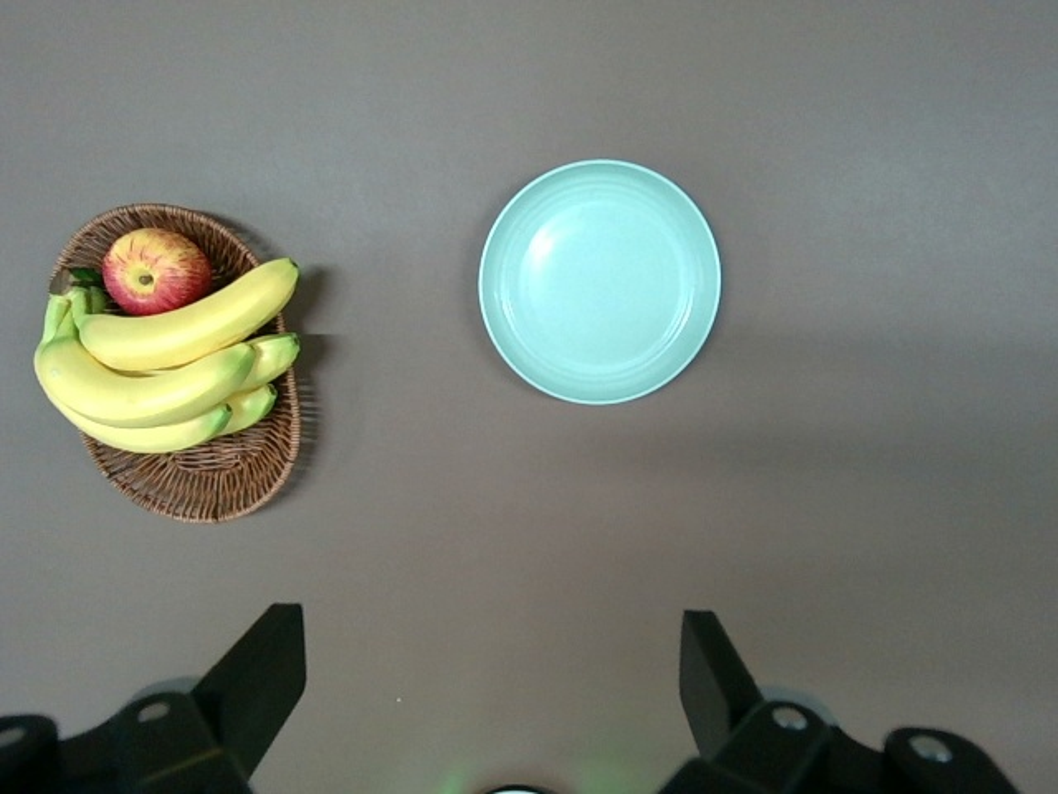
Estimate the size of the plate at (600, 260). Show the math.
True span ~ 19.9 cm
Edges: (599, 161), (599, 404)
Apparent span = 404 - 161 = 243 px
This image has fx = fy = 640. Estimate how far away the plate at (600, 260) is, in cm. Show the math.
Depth = focal length * true span / apparent span = 640 * 19.9 / 243 = 52.4 cm
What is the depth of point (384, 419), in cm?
58.6
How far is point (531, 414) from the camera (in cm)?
57.9
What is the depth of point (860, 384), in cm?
56.2
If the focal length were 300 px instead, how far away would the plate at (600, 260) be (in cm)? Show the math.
Depth = focal length * true span / apparent span = 300 * 19.9 / 243 = 24.6 cm
